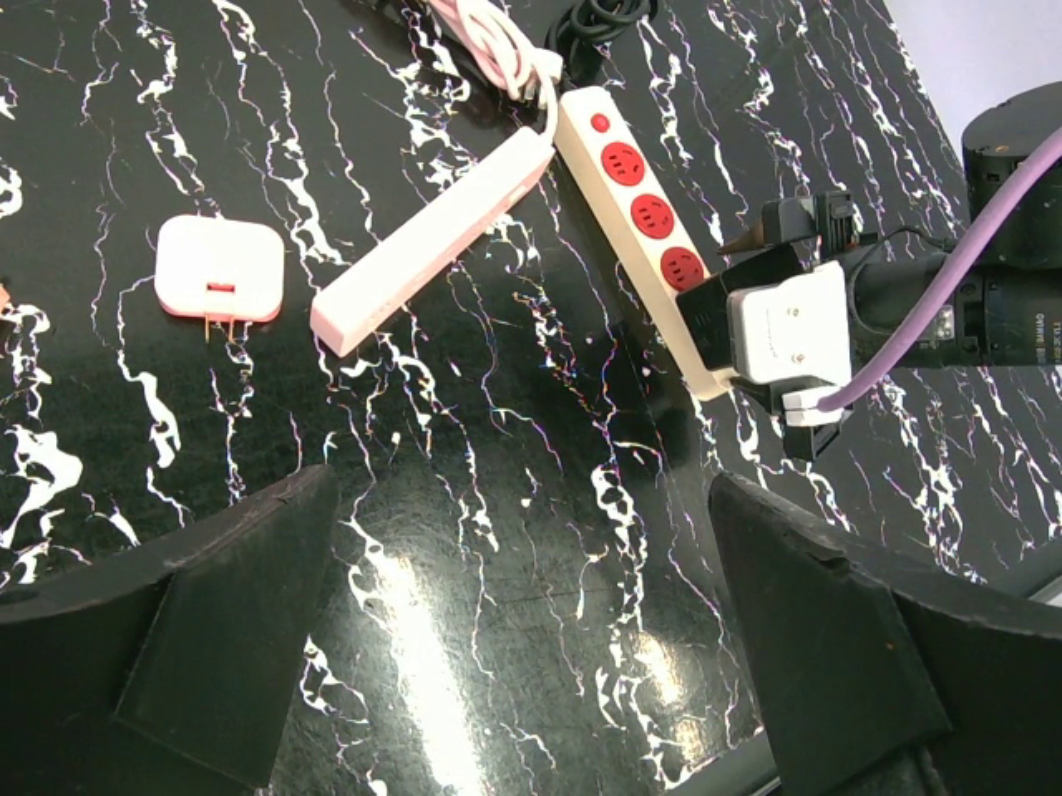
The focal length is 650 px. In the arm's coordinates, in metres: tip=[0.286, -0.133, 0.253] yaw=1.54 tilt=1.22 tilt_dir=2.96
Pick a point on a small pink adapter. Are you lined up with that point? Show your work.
Small pink adapter: at (219, 266)
Going straight down, the gripper lands at: (362, 563)
Error right in the picture ≈ -0.096 m
Error up in the picture ≈ 0.155 m
Picture right, in the arm's axes = (cos(yaw), sin(yaw)) = (cos(1.54), sin(1.54)) = (0.031, 1.000)
Picture up, in the arm's axes = (-sin(yaw), cos(yaw)) = (-1.000, 0.031)
Move = error right · picture right + error up · picture up = -0.096 · (0.031, 1.000) + 0.155 · (-1.000, 0.031) = (-0.158, -0.091) m
Goal = tip + move = (0.286, -0.133) + (-0.158, -0.091) = (0.128, -0.224) m
Length of the move = √((-0.158)² + (-0.091)²) = 0.182 m
Lined up (within 0.02 m)? 0.182 ≥ 0.02, so no
